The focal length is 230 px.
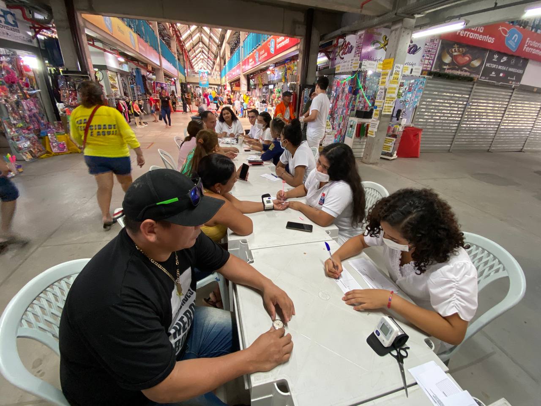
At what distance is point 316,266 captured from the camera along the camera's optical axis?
1294mm

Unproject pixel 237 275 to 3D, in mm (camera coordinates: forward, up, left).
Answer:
(1148, -352, 160)

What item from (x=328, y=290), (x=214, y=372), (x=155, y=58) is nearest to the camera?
(x=214, y=372)

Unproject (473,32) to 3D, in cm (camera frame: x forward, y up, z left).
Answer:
(643, 467, -556)

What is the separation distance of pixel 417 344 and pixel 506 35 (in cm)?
1028

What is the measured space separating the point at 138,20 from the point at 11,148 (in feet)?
31.0

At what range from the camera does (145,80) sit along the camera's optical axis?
1477cm

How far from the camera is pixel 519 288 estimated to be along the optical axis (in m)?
1.16

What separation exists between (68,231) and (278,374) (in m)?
3.22

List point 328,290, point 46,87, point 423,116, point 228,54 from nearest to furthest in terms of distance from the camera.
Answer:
point 328,290, point 46,87, point 423,116, point 228,54

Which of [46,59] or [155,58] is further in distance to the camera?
[155,58]

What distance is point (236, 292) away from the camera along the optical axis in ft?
3.79

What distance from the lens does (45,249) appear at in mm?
2537

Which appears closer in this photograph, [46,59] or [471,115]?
[46,59]

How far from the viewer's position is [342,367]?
83 cm

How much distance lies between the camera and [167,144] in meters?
7.27

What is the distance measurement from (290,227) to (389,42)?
5.44 metres

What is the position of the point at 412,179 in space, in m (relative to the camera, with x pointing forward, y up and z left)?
(5.13, 0.50, -3.11)

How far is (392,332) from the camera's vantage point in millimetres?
866

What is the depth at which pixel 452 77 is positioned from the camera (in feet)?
22.7

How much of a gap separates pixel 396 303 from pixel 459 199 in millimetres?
4317

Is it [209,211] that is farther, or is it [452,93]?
[452,93]

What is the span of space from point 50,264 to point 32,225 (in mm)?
1095
